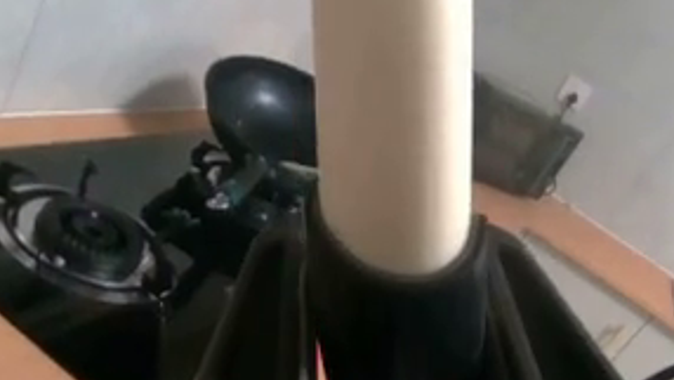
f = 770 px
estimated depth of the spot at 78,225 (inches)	31.7
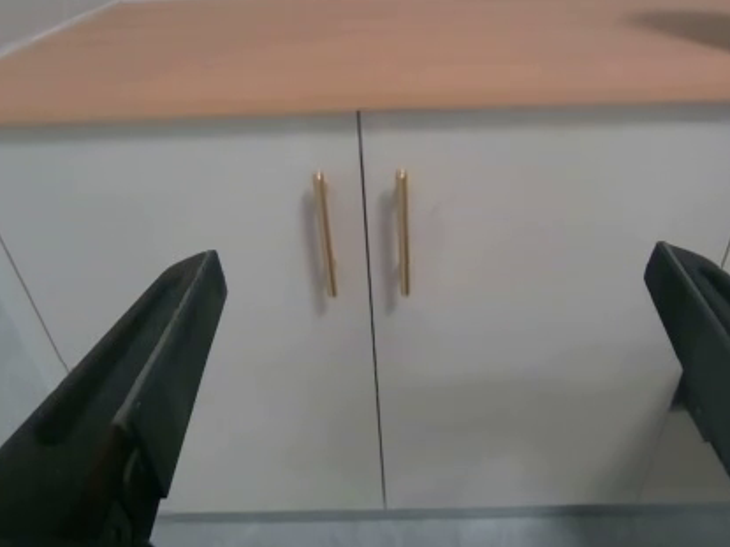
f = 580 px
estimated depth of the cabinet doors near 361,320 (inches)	27.4
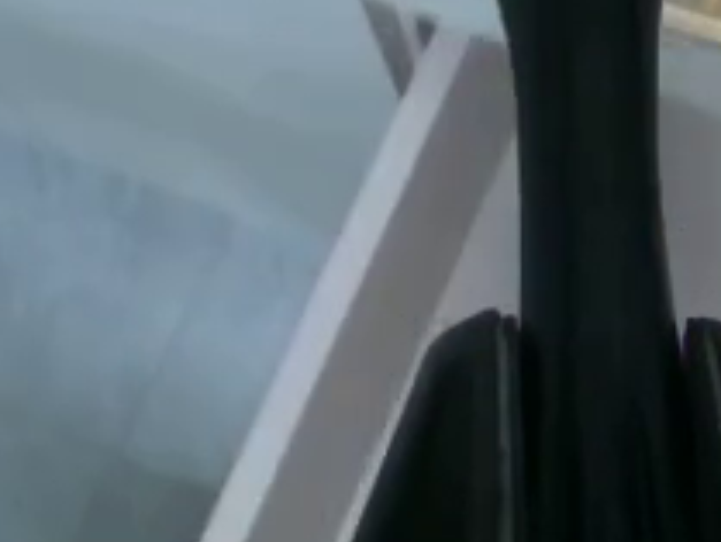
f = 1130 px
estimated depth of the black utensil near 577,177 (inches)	5.3
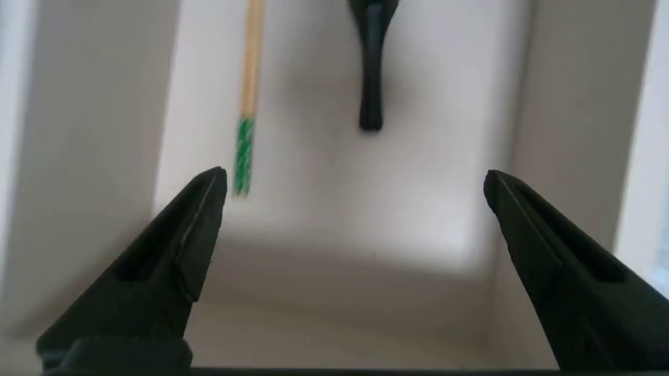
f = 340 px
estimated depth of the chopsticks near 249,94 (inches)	12.9
